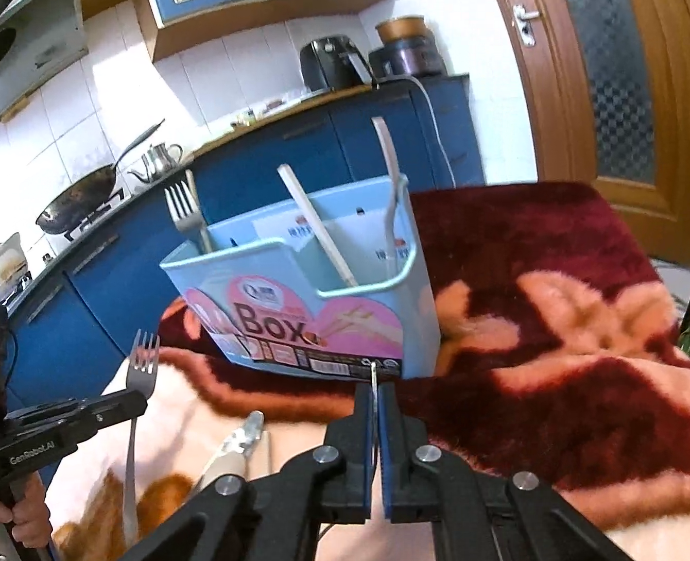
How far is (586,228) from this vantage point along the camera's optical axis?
9.34 inches

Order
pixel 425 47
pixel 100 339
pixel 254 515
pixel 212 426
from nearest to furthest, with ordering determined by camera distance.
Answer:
pixel 254 515 < pixel 212 426 < pixel 100 339 < pixel 425 47

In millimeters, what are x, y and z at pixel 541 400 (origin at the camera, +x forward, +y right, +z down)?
(130, 100, 60)

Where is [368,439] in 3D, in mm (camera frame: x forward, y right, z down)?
(85, 7, 47)

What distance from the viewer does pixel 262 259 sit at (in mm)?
162

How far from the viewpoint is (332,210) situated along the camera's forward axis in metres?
0.20

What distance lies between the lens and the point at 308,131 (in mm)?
845

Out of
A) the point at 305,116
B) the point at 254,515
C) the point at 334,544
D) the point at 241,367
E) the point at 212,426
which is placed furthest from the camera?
the point at 305,116

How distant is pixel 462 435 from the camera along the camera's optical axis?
13.6cm

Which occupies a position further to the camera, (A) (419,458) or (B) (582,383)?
(B) (582,383)

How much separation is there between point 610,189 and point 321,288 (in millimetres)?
1292

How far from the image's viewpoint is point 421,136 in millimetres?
1104

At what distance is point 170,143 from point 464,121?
1241mm

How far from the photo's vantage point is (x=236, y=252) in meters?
0.16

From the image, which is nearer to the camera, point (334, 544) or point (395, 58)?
point (334, 544)

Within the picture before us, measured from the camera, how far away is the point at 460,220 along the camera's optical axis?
33.0 centimetres

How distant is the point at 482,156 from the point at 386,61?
64.5 centimetres

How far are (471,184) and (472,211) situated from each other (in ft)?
3.83

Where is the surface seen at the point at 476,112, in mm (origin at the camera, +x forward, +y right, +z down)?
(1234, 585, -804)

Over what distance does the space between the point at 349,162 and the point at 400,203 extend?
0.86m

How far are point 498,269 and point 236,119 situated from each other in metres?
1.27

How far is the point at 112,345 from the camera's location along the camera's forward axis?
644mm

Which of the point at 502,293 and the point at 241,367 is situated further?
the point at 241,367
